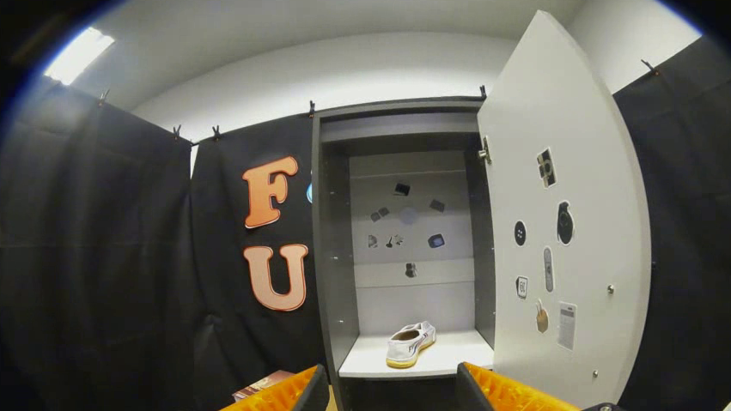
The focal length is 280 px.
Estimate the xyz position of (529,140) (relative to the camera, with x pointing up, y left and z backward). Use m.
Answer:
(0.111, -0.213, -0.324)

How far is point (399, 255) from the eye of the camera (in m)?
0.780

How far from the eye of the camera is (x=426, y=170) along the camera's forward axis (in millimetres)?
829

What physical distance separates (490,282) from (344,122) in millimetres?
530

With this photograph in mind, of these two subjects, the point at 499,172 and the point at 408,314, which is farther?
the point at 408,314

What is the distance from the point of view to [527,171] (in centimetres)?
33.9

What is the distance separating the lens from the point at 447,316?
0.714 m

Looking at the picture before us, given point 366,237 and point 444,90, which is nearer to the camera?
point 366,237

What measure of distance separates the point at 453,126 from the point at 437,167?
10.71 inches

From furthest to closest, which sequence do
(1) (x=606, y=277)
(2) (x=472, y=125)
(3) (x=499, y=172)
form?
(2) (x=472, y=125), (3) (x=499, y=172), (1) (x=606, y=277)

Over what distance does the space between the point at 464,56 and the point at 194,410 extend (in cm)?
223.0

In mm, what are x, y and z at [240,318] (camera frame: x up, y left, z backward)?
(-487, 509, -954)

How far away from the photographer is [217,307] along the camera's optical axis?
0.945 metres

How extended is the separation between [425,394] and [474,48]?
5.859ft

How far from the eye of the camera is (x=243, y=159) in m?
1.056

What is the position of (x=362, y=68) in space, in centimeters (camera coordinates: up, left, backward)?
(79.1, 3.1, -124.6)

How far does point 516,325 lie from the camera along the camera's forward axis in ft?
1.151

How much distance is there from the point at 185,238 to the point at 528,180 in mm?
1176

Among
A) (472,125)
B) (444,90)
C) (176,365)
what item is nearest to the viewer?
(472,125)

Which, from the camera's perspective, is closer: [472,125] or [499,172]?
[499,172]

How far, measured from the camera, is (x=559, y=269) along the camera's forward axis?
252 mm

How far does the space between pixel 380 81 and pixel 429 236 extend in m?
0.897

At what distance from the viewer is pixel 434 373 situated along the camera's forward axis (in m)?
0.435
